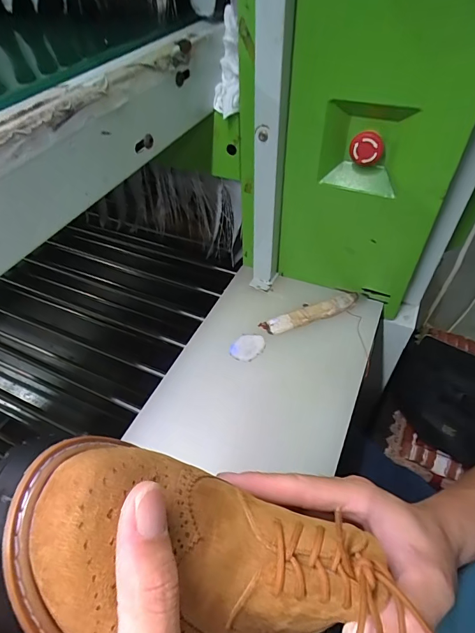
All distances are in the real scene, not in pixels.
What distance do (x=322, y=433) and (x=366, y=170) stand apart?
1.079ft

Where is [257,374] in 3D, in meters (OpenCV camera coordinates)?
(0.027, 0.077, 0.499)

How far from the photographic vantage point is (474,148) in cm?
41.6

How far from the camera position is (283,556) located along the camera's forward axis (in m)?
0.185

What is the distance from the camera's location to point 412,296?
614 mm

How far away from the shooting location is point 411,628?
19.4 centimetres

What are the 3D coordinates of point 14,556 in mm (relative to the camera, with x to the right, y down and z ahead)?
(-80, 86, 133)

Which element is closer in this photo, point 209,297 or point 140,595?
point 140,595

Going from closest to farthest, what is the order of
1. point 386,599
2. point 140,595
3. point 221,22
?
point 140,595, point 386,599, point 221,22

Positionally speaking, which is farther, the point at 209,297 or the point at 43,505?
the point at 209,297

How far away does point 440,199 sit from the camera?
1.479 ft

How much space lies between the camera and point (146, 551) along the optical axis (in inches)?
5.47

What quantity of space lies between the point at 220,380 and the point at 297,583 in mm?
322

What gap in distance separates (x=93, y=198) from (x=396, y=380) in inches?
23.29

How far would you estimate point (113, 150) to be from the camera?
347mm

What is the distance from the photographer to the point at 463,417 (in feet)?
1.993

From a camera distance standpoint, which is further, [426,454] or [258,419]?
[426,454]

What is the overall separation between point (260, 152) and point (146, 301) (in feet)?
1.082

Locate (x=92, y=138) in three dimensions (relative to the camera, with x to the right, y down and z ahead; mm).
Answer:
(-123, -151, 321)

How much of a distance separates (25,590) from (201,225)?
582mm

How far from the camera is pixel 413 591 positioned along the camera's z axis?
0.701ft

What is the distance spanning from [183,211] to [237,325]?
0.760 feet

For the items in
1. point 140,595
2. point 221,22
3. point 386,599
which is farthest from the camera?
point 221,22
